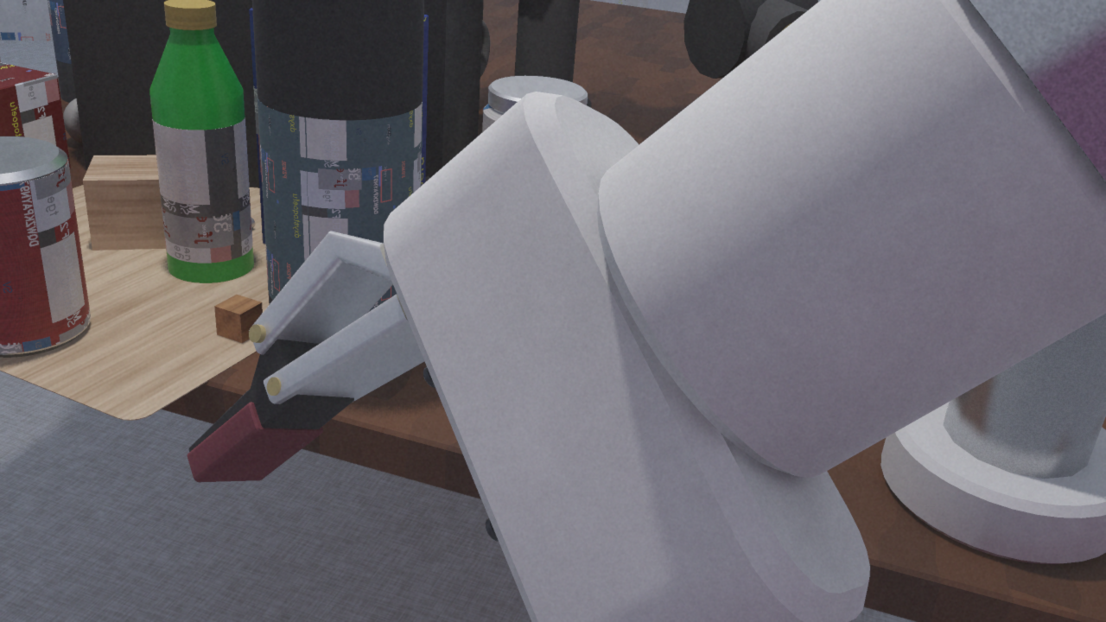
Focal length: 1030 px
1. Who's closer to the camera, the cube at x=123, y=203 or the spot at x=742, y=333?
The spot at x=742, y=333
2. Who's closer to the camera, the spot at x=743, y=593 or the bottle at x=201, y=150?
The spot at x=743, y=593
3. Who's closer to the camera, the block at x=237, y=317 or the spot at x=845, y=218?
The spot at x=845, y=218
4. Who's closer to the camera, the spot at x=105, y=202 or the spot at x=534, y=335?
The spot at x=534, y=335
5. Who's closer to the camera, the spot at x=1026, y=29 or the spot at x=279, y=440?
The spot at x=1026, y=29
6. What's the distance between the bottle at x=201, y=150 and the block at x=237, y=317 in cm? Roughly is fine.
12 centimetres
